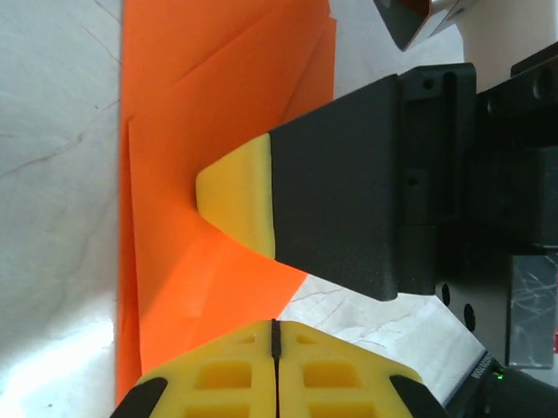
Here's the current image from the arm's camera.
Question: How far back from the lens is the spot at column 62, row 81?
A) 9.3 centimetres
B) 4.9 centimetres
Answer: A)

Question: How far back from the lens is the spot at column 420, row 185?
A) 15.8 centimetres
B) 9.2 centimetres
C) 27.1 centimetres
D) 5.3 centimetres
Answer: B)

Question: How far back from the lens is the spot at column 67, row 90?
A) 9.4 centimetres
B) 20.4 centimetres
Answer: A)

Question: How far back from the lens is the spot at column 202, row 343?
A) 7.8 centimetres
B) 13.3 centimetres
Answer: B)

